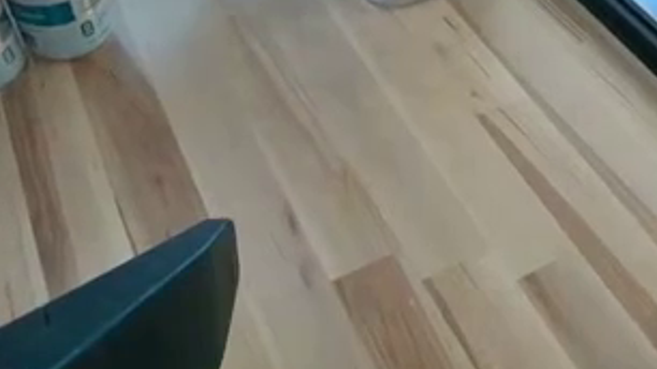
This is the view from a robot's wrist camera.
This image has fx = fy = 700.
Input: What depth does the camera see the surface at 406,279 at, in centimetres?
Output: 38.0 cm.
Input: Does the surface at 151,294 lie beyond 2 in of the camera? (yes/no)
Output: Yes.
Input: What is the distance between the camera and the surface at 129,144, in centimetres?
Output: 43.6 cm.
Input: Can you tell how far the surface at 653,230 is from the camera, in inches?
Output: 15.5 in.
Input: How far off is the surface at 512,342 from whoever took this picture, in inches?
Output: 14.0 in.
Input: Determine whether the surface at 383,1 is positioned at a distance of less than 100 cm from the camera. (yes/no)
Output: Yes.
